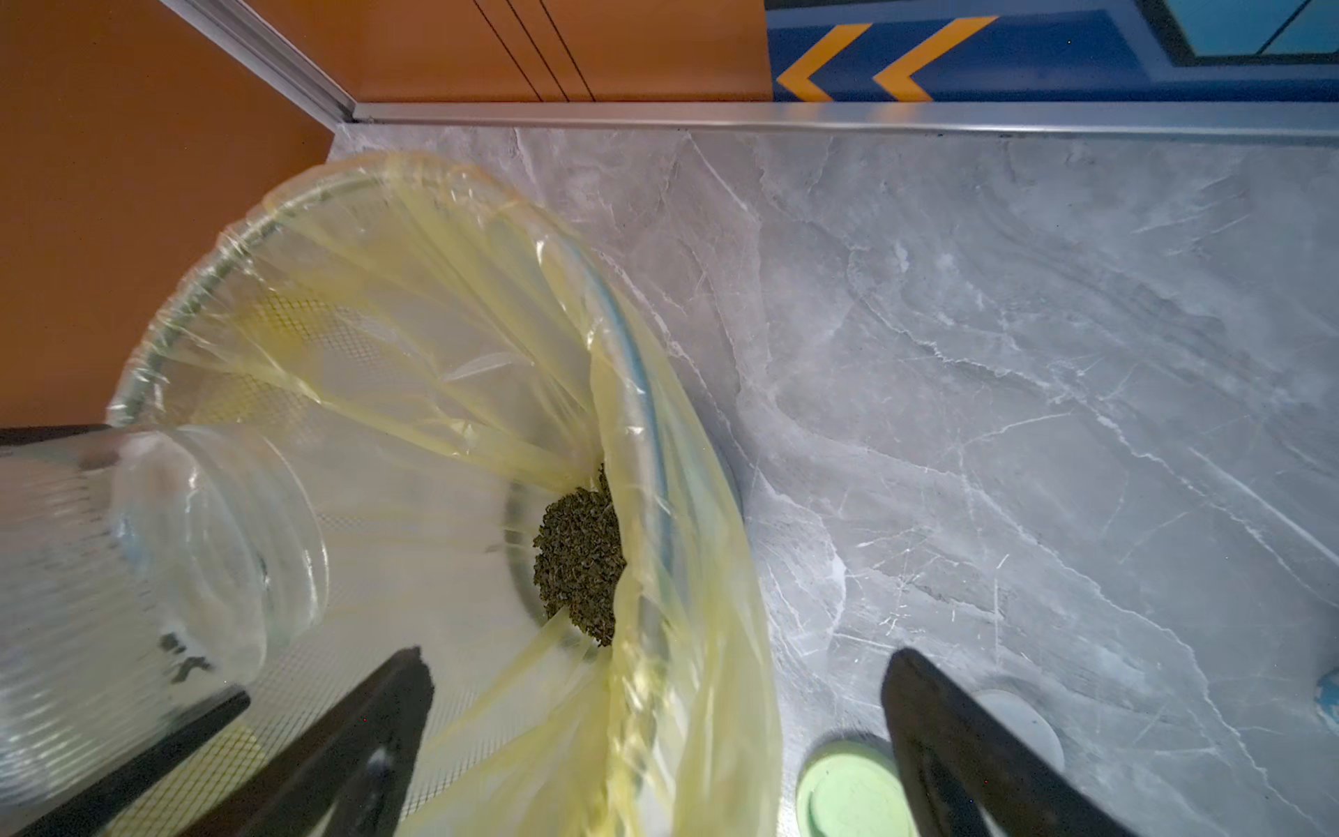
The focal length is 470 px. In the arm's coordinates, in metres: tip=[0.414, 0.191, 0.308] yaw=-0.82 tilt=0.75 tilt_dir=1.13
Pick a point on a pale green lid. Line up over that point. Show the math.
Pale green lid: at (848, 797)
Spot straight below the gripper: (678, 657)
Gap right in the image: about 0.037 m
Gap up in the image: about -0.143 m
Image right, in the arm's axes = (cos(yaw), sin(yaw)) = (cos(-0.82), sin(-0.82)) = (0.682, -0.731)
Image up, in the arm's axes = (-sin(yaw), cos(yaw)) = (0.731, 0.682)
Move = gap right * image right + gap up * image up = 0.037 * (0.682, -0.731) + (-0.143) * (0.731, 0.682) = (-0.079, -0.125) m
Target = tip + move = (0.414, 0.191) + (-0.079, -0.125) = (0.335, 0.066) m
Distance to move = sqrt((-0.079)^2 + (-0.125)^2) = 0.148 m
Lined up before the move (within 0.02 m)? 0.148 >= 0.02, so no
